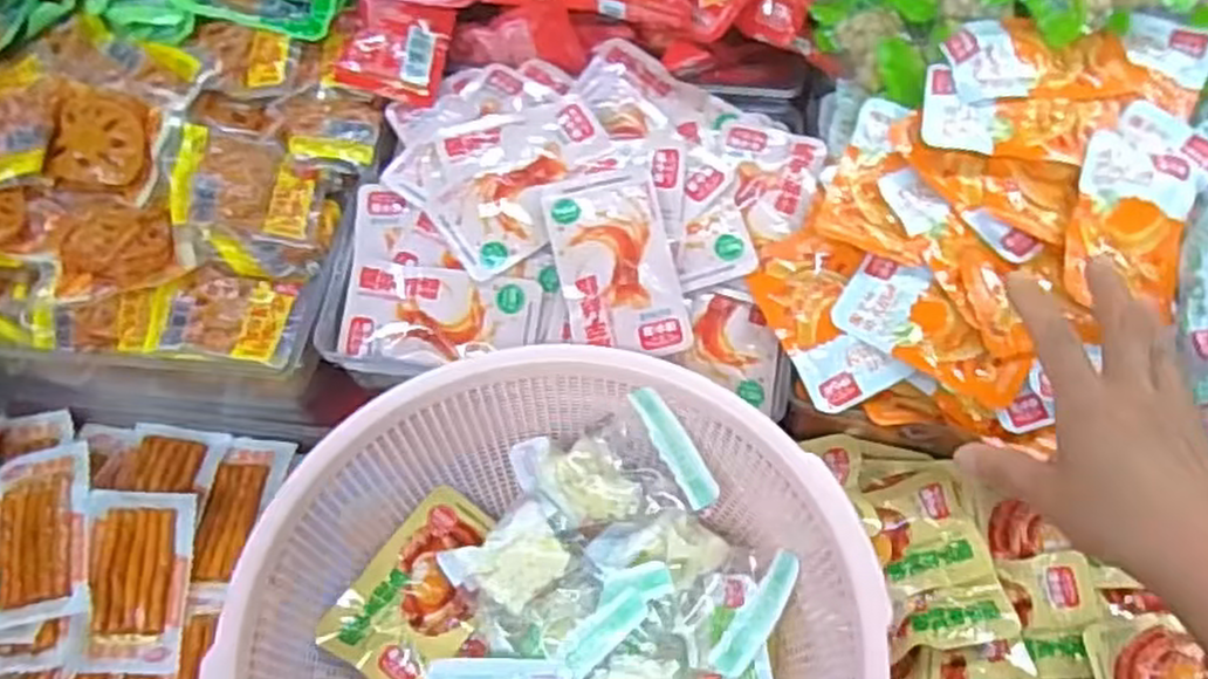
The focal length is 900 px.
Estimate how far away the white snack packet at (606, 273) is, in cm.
57.2
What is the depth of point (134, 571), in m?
0.599
